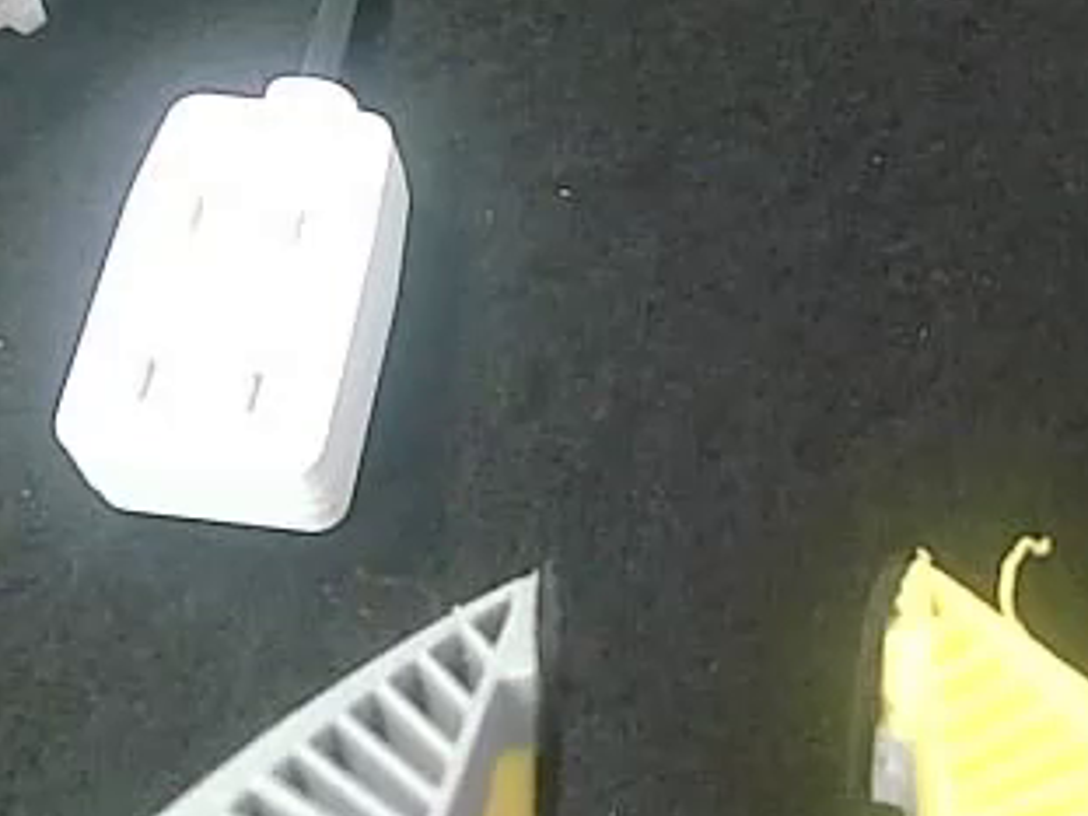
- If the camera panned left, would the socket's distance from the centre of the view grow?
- no
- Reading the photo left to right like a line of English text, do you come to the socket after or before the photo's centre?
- before
